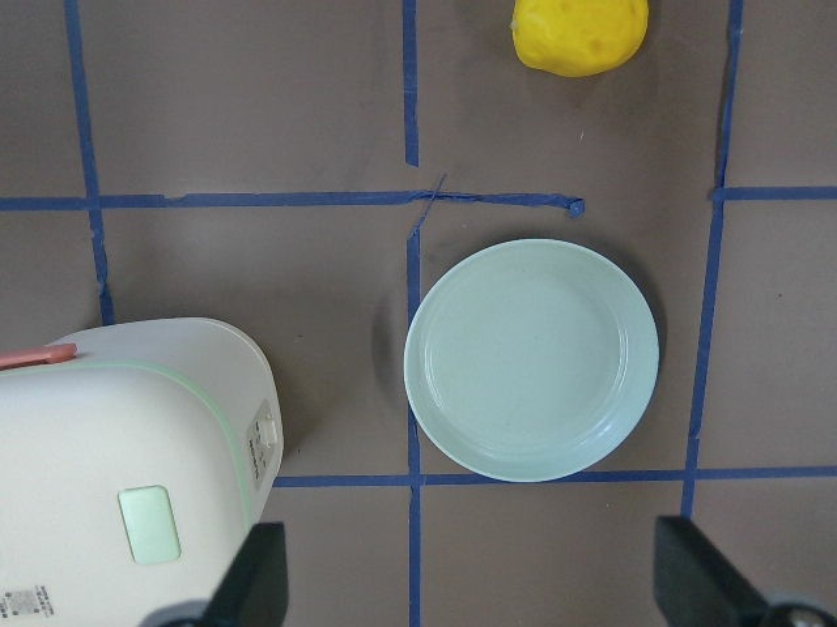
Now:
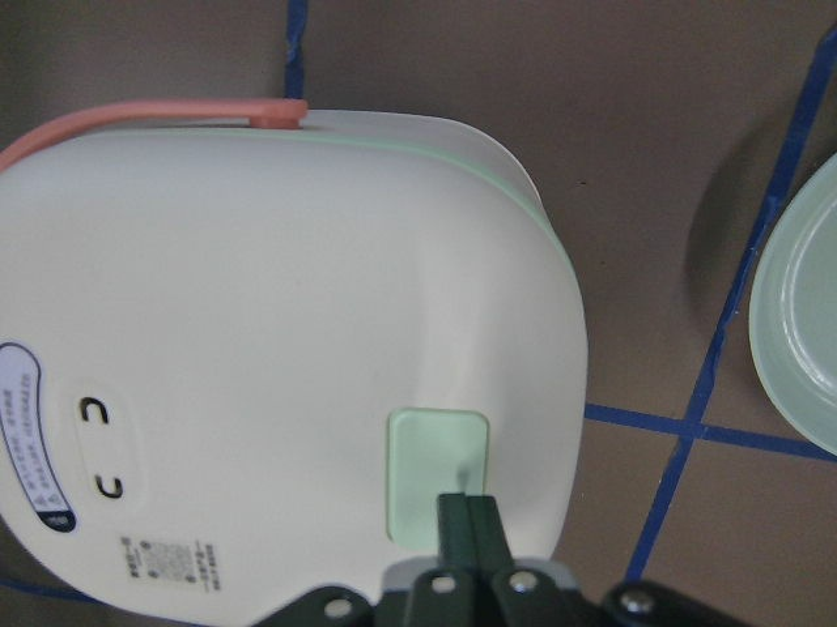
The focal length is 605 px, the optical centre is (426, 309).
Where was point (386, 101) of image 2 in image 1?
[167, 307]
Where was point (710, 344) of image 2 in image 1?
[407, 420]
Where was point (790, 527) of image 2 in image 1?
[504, 535]
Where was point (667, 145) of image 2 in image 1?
[341, 306]
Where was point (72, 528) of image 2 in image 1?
out of view
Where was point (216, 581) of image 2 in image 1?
[51, 609]
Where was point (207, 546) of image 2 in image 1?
[42, 587]
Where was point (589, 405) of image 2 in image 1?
[344, 476]
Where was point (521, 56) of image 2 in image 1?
[242, 270]
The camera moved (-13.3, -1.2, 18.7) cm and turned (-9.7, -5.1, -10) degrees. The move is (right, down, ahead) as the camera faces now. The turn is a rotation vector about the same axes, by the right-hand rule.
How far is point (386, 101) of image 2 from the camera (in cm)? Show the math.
In image 1: (167, 307)
Lens distortion: small
Corrected for the turn = (167, 307) rotated by (9.7, 5.1, 10) degrees = (237, 166)
Disparity in x = 237 - 386 = -149 px
Pixels from centre = 237 - 426 = -189 px
Depth = (focal length * move right - pixels from centre * move ahead) / disparity = (605 * (-13.3) - (-189) * 18.7) / (-149) = (-8046.5 - (-3534.3)) / (-149) = -4512.2 / (-149) = 30.3 cm
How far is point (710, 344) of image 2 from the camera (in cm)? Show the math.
In image 1: (407, 420)
Lens distortion: small
Corrected for the turn = (407, 420) rotated by (9.7, 5.1, 10) degrees = (451, 317)
Disparity in x = 451 - 710 = -259 px
Pixels from centre = 451 - 426 = 25 px
Depth = (focal length * move right - pixels from centre * move ahead) / disparity = (605 * (-13.3) - 25 * 18.7) / (-259) = (-8046.5 - 467.5) / (-259) = -8514 / (-259) = 32.9 cm
